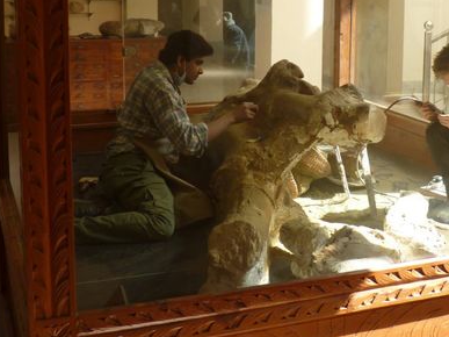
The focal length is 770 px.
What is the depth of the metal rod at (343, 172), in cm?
297.3
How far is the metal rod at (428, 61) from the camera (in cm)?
306.4
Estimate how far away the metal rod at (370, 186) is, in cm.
294.2
